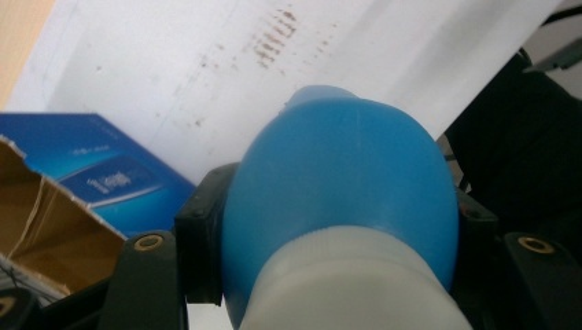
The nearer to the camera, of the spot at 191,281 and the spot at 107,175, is the spot at 191,281.
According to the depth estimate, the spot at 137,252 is 6.6 cm from the camera.
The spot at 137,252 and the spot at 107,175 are 29.7 cm apart.
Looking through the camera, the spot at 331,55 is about 37.0 cm away.
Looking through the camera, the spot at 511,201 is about 44.6 cm away.
